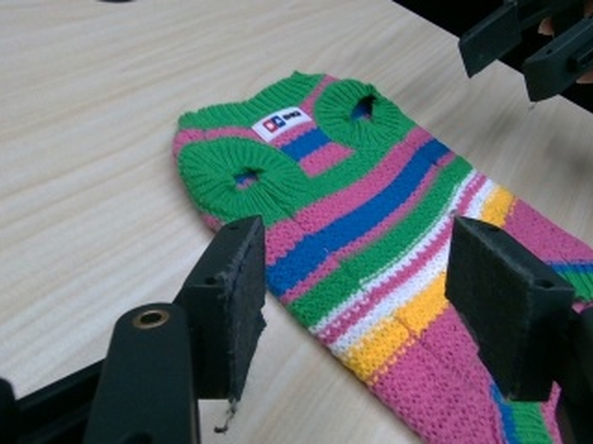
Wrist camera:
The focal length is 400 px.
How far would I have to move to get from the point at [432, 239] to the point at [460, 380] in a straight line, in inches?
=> Around 2.9 in, point to point.
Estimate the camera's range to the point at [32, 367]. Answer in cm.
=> About 14.4 cm.
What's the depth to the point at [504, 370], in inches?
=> I'd estimate 3.0 in.
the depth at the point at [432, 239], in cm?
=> Approximately 20.8 cm.
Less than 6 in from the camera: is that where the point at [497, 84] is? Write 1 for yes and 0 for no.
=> 0
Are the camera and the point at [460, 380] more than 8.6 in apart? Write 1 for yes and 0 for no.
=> 0
